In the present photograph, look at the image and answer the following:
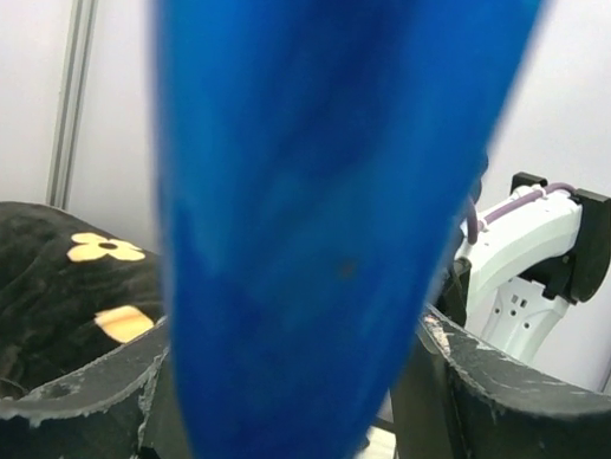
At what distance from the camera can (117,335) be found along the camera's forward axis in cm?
56.2

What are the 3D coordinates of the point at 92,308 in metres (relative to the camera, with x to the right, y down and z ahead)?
(-0.242, 0.089, 0.583)

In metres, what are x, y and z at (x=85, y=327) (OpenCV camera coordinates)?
(-0.243, 0.108, 0.568)

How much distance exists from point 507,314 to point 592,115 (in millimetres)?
398

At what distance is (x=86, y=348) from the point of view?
556 millimetres

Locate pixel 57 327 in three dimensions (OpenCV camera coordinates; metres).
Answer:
(-0.276, 0.108, 0.570)

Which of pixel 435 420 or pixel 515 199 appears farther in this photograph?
pixel 515 199

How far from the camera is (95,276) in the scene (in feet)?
2.04

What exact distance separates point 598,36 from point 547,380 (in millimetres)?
803

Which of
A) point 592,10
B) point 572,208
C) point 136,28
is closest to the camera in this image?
point 572,208

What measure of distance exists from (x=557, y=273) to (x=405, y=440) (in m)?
0.45

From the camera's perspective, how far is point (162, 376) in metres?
0.09

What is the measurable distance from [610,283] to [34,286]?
31.87 inches

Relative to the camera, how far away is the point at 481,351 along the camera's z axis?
0.09 meters

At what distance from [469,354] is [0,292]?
64.3 cm

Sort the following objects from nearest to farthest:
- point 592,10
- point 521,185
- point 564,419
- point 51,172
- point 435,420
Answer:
point 564,419 < point 435,420 < point 521,185 < point 592,10 < point 51,172

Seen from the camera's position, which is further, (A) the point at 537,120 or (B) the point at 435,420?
(A) the point at 537,120

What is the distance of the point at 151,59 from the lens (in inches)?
34.86

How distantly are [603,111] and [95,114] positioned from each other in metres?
0.85

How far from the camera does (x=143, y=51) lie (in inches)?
34.94

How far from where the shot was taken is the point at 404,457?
4.65 inches

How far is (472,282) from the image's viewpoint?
1.248ft

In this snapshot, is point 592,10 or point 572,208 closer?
point 572,208
